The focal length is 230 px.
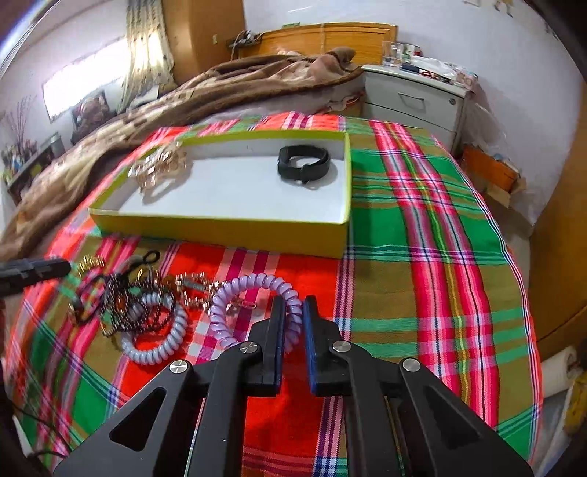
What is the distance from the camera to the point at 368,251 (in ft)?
0.511

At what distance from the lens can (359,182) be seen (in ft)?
0.701

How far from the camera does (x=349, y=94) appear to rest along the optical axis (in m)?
0.746

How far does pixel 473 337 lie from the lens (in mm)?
104

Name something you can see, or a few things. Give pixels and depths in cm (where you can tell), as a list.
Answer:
- white nightstand (415, 99): 58.4 cm
- paler coil (158, 345): 11.8 cm
- plaid cloth (422, 257): 14.8 cm
- lilac spiral coil bracelet (250, 290)
- black band (303, 163)
- pearly beige bracelet (158, 167)

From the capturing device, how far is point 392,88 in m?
0.617

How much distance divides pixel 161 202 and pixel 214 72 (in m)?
1.376

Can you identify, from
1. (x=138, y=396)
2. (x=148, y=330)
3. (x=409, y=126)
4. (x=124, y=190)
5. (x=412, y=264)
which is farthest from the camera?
(x=409, y=126)

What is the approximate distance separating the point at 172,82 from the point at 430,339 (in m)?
2.832

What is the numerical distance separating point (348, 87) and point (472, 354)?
3.036 ft

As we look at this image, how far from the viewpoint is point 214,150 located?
0.263m

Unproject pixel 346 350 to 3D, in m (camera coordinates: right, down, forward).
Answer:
(0.020, 0.038, 0.075)

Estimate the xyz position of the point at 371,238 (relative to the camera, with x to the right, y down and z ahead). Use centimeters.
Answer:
(6.0, -0.6, 16.4)

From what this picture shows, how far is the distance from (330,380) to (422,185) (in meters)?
0.211

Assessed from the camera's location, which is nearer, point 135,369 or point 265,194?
point 135,369

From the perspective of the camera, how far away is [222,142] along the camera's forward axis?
25.6 cm

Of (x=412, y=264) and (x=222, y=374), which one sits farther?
(x=412, y=264)

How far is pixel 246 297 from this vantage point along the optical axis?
0.141m
